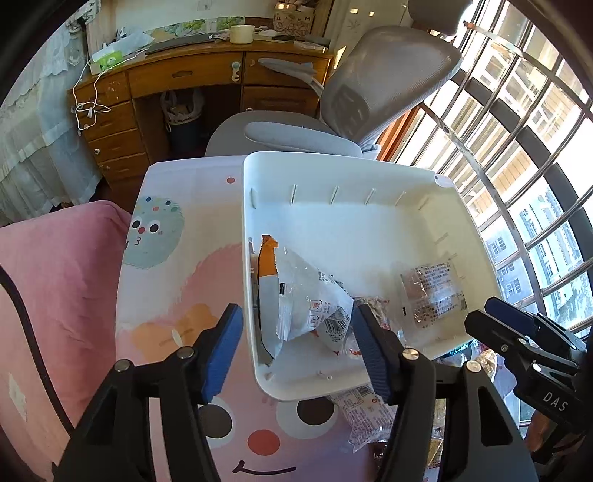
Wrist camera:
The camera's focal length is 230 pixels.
[request] Tell me the distance from the camera to the point at (113, 312). Use m. Reply in plain English.
[reply] Maybe 0.395 m.
[request] How far is the point at (369, 316) located from the point at (234, 430) in m? Reply in plain English.
[reply] I get 0.203 m.
[request] Give me the direct distance from the point at (287, 258) to the point at (113, 312). Use m. Reply in plain English.
[reply] About 0.475 m, straight-line.
